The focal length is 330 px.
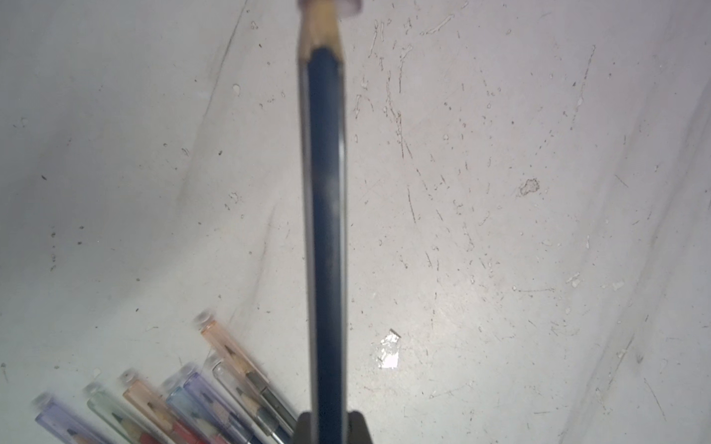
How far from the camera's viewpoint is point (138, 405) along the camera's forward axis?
0.550ft

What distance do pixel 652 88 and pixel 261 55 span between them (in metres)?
0.267

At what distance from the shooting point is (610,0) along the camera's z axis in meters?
0.243

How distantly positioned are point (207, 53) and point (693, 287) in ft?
1.210

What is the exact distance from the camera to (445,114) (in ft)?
0.702

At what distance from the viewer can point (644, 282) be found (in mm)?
256

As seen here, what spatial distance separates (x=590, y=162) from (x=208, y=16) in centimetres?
25.4

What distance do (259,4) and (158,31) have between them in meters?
0.055

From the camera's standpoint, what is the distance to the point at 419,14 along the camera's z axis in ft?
0.684

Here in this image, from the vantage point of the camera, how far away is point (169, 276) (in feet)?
0.572

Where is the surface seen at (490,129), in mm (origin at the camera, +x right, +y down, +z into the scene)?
(85, -54, 222)

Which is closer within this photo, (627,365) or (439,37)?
(439,37)

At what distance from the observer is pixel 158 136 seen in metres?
0.173

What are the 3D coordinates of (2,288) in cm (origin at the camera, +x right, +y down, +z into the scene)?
(-17.7, 3.1, 15.5)

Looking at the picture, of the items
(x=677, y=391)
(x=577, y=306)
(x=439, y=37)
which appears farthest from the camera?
(x=677, y=391)

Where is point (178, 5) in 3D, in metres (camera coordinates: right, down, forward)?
(-0.093, -0.105, 0.175)

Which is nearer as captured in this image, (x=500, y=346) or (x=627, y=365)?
(x=500, y=346)

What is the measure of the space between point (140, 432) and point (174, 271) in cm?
8.5

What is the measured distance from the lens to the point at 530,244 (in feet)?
0.758

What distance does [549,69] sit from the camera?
0.762 ft

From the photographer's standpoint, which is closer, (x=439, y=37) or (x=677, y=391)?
(x=439, y=37)

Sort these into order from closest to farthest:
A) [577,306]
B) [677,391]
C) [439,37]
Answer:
[439,37] → [577,306] → [677,391]

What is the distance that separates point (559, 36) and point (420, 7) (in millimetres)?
97
